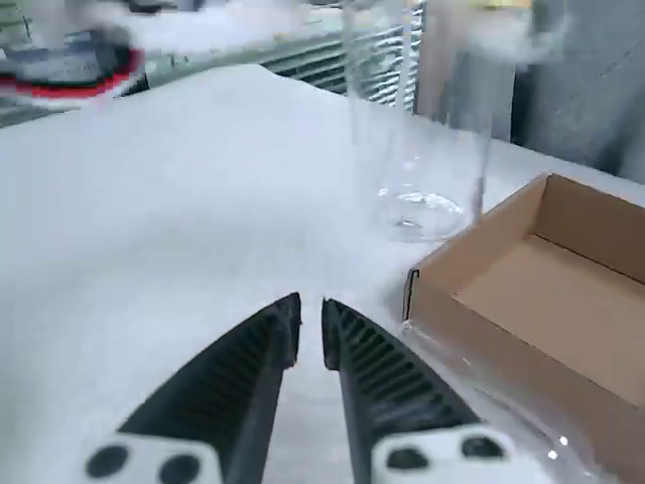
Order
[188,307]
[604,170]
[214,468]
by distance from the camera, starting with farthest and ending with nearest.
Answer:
[604,170]
[188,307]
[214,468]

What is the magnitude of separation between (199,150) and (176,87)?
0.665 ft

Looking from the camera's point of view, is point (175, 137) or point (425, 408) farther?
point (175, 137)

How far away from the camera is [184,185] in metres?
0.413

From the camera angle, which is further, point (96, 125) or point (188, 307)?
point (96, 125)

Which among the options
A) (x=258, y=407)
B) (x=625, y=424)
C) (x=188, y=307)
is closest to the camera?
(x=258, y=407)

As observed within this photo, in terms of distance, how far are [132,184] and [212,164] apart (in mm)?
74

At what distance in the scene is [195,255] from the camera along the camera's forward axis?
1.096 feet

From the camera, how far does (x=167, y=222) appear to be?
1.202ft

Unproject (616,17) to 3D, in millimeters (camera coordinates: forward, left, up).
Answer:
(363, -227, 180)

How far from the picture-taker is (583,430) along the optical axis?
207 mm

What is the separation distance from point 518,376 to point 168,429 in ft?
0.629

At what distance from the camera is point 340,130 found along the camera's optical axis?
20.15 inches

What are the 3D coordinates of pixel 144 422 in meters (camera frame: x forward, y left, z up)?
(0.081, 0.033, -0.032)

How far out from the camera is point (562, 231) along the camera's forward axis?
0.320m

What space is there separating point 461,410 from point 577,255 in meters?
0.280

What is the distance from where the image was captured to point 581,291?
0.299m

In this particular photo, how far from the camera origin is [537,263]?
32.0 centimetres

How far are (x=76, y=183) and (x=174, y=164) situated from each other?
0.285 ft

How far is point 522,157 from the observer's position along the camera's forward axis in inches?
17.76

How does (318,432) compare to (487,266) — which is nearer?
(318,432)

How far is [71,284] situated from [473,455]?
12.10 inches

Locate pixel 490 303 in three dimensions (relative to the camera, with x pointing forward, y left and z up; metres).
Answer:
(0.293, -0.102, -0.039)
